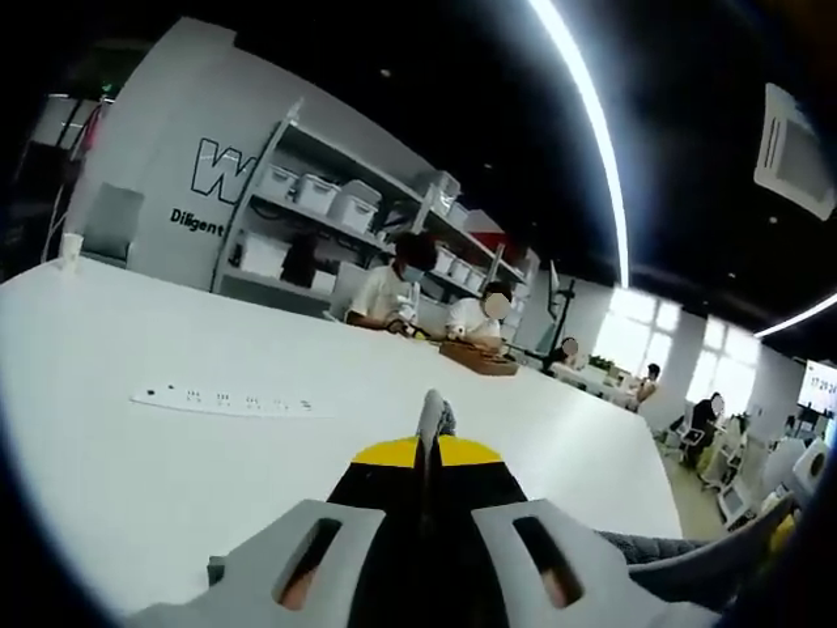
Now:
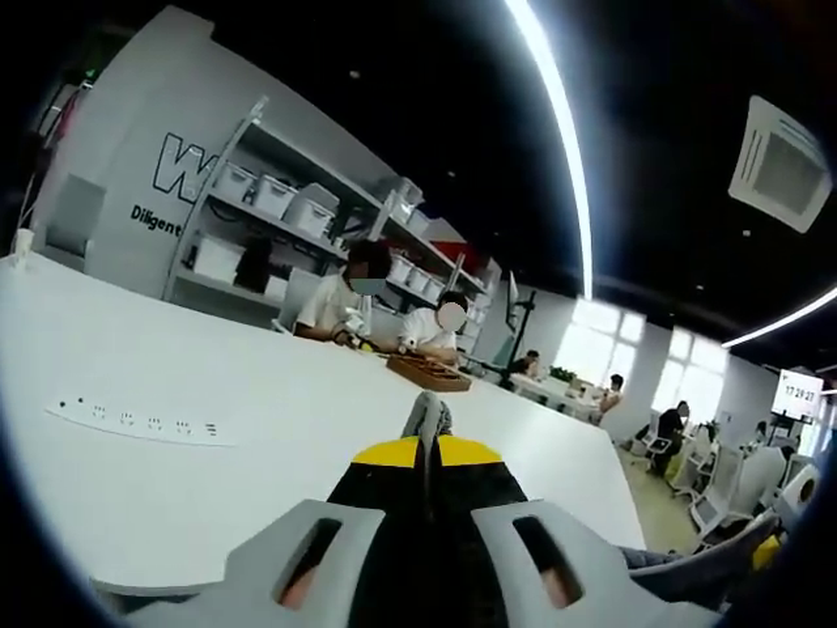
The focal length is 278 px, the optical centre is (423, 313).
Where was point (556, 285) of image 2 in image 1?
[593, 274]
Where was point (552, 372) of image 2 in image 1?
[591, 360]
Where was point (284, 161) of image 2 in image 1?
[324, 160]
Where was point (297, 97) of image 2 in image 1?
[329, 97]
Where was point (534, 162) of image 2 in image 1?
[567, 153]
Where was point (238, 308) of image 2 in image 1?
[287, 301]
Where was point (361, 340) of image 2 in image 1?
[415, 329]
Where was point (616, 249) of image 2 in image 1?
[651, 237]
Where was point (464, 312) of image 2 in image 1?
[509, 301]
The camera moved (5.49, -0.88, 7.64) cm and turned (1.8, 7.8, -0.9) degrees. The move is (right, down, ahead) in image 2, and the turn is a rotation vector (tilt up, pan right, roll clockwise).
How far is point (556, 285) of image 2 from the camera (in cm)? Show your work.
In image 1: (593, 274)
Lens distortion: too large to triangulate
Estimated depth ~ 528.5 cm
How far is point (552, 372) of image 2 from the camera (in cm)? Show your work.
In image 1: (591, 360)
Lens distortion: too large to triangulate
Estimated depth ~ 341.6 cm
